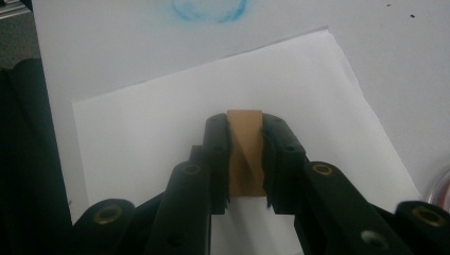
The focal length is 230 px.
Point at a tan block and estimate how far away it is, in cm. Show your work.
Location: (245, 156)
Endpoints: (244, 110), (246, 195)
Size in the image = sqrt((246 - 244)**2 + (195 - 110)**2) = 85 px
Actual size ~ 3.5 cm
Depth = focal length * actual size / size in the image = 230 * 3.5 / 85 = 9.5 cm
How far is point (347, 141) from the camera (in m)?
0.118
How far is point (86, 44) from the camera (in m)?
0.135
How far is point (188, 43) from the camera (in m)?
0.136
